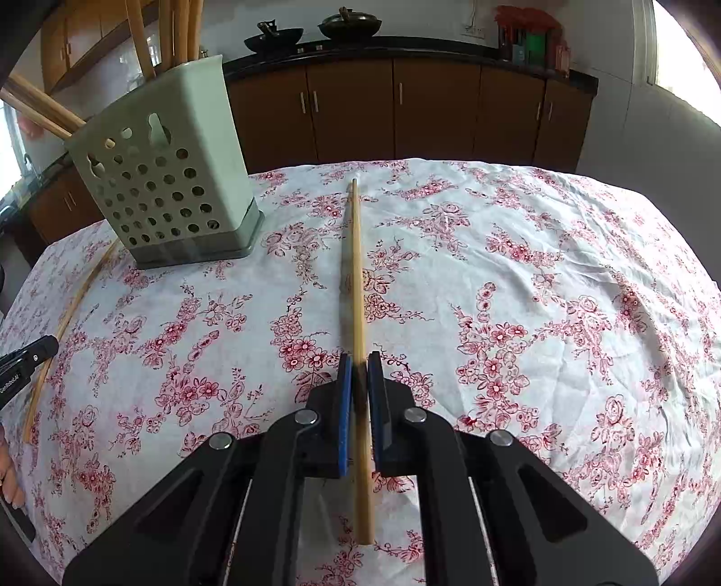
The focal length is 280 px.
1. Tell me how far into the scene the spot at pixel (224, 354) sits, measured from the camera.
13.9 centimeters.
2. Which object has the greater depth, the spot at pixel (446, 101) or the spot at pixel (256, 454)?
The spot at pixel (446, 101).
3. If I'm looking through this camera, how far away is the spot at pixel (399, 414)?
8.3 centimeters.
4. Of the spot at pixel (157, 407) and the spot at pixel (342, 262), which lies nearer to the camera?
The spot at pixel (157, 407).
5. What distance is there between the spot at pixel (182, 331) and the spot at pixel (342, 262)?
11.6 centimeters.
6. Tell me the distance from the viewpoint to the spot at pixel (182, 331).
15.1 centimeters.
